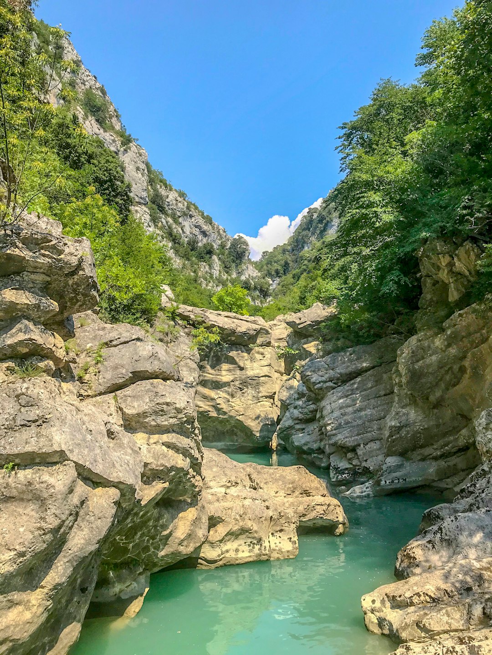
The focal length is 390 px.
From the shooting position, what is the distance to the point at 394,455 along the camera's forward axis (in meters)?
13.8

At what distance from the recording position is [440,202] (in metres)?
12.0

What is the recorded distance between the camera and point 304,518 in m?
10.3

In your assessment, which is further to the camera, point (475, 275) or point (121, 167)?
point (121, 167)

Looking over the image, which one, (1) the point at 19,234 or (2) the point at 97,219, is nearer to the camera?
(1) the point at 19,234

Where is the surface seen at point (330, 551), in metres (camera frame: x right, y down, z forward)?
(2.07, 5.47, 9.53)

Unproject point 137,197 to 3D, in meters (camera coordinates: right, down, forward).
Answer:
(-15.02, -18.05, 53.91)

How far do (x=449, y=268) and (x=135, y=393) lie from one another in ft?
33.0

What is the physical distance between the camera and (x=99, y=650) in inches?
221

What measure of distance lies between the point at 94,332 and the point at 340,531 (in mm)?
8178

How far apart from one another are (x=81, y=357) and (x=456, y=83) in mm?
14977

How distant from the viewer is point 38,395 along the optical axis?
5.05 metres

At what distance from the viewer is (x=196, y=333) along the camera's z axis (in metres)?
20.0

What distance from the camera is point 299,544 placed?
32.6 ft

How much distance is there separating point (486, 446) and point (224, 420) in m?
16.1

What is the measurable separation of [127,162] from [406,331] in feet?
171

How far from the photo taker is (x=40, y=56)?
6906 mm

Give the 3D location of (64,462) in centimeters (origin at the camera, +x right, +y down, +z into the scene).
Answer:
(-227, 168, 486)

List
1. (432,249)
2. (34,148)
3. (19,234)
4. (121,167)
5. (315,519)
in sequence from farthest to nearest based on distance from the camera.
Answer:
(121,167)
(34,148)
(432,249)
(315,519)
(19,234)

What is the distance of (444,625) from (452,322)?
9.05 meters

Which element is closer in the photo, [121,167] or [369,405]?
[369,405]

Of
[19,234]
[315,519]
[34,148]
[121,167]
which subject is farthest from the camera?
[121,167]

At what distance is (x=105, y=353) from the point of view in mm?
7660
